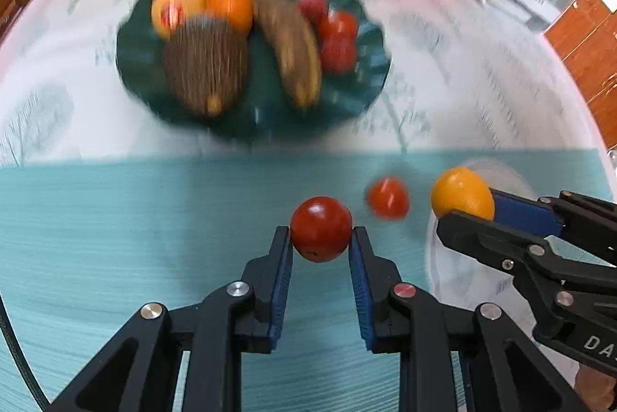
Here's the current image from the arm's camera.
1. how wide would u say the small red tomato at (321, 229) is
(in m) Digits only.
0.026
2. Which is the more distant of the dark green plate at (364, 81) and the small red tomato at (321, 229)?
dark green plate
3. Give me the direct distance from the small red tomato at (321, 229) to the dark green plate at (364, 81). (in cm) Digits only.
15.6
